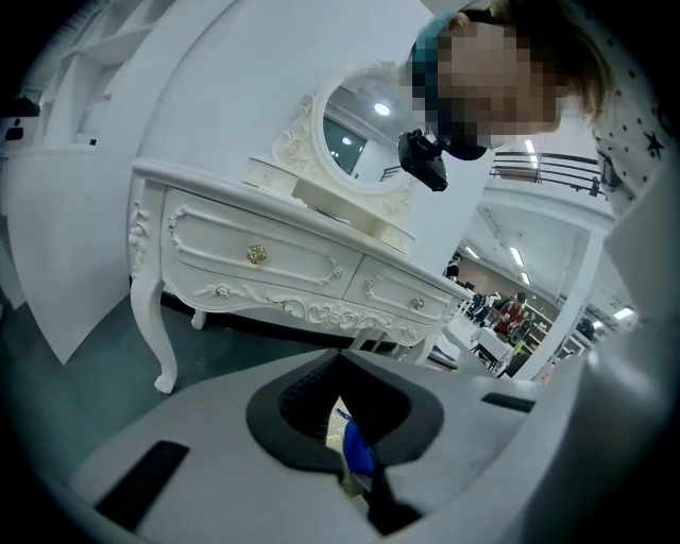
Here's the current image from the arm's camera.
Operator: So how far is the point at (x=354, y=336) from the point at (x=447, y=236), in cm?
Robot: Just about 89.8 cm.
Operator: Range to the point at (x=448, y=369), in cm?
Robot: Estimated at 65.2 cm.
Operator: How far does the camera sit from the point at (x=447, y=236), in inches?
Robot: 35.1 in or so.
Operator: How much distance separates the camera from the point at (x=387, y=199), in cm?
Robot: The depth is 67.2 cm.
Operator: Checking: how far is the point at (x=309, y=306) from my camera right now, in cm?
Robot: Roughly 34.7 cm from the viewpoint.
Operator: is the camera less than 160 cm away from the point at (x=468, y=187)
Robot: Yep.
